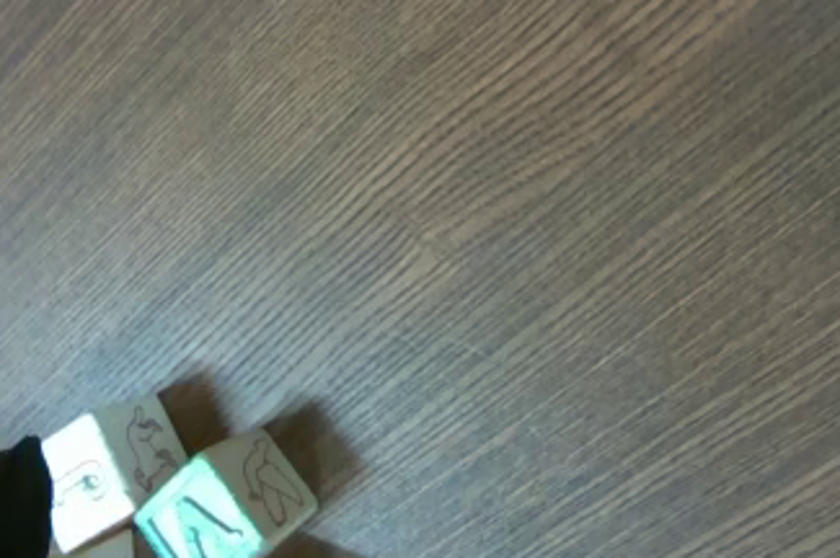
<question>Need to know: does aligning with the plain cube @ column 115, row 455 require a leftward move of the jaws? True or false?</question>
<answer>True.</answer>
<question>How far must the jaws travel forward to reach the level of the plain cube @ column 115, row 455 in m? Reply in plain English.</question>
<answer>About 0.103 m along the axis.</answer>
